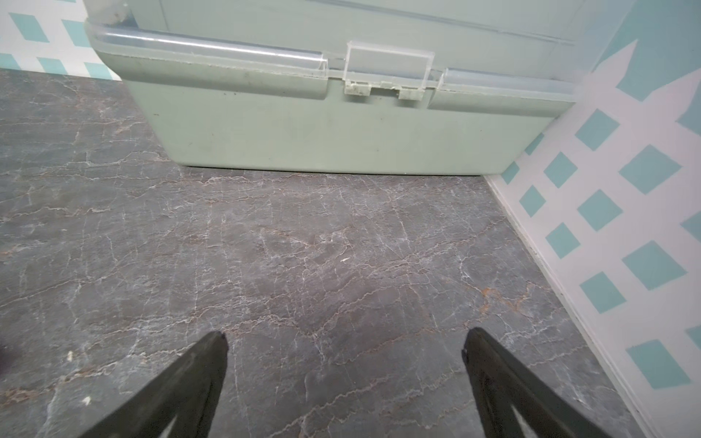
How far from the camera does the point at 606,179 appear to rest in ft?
0.762

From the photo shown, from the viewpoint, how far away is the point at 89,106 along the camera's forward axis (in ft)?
1.032

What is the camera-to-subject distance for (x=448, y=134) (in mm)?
256

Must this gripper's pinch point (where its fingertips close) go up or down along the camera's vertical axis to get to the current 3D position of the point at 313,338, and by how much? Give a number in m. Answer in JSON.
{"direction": "down", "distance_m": 0.035}

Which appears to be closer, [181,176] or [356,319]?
[356,319]

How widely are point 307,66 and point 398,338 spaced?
204mm

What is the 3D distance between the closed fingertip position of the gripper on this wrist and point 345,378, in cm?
8.7

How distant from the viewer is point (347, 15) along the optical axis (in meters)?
0.186

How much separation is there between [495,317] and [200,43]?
0.990ft

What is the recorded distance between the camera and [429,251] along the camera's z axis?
0.242 meters

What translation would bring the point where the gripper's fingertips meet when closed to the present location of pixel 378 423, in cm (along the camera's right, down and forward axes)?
(2.0, 7.2, 5.6)

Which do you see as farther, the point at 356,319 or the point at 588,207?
the point at 588,207

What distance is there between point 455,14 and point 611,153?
190mm

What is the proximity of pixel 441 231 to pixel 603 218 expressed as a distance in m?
0.148

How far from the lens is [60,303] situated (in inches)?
6.60

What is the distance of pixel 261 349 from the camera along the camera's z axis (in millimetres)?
168

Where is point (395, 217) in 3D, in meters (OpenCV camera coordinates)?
(0.054, 0.006, 0.263)

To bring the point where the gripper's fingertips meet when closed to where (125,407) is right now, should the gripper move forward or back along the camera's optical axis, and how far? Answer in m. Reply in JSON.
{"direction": "back", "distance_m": 0.033}

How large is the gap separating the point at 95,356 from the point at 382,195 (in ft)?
0.843

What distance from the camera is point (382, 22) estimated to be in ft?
0.626

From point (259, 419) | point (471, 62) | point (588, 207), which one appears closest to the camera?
point (259, 419)

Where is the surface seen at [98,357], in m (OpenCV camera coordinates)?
(-0.153, 0.085, 0.152)

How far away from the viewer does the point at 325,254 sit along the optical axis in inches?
8.77

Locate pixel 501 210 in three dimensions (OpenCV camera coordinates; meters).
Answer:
(0.189, -0.002, 0.298)

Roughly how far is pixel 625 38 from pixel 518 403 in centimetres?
31.9

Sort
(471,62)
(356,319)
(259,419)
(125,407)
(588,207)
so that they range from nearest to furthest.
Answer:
(125,407) < (259,419) < (356,319) < (471,62) < (588,207)

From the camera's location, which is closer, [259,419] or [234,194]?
[259,419]
